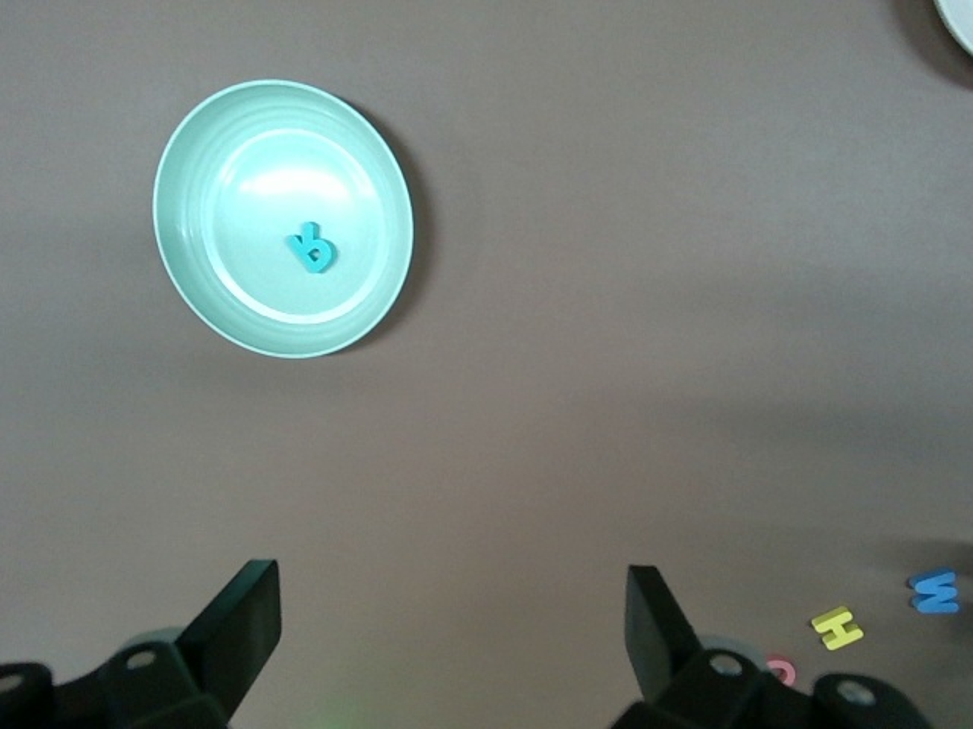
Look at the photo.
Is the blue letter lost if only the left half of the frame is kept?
yes

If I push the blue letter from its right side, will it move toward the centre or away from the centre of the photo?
toward the centre

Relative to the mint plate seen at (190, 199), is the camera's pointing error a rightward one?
yes

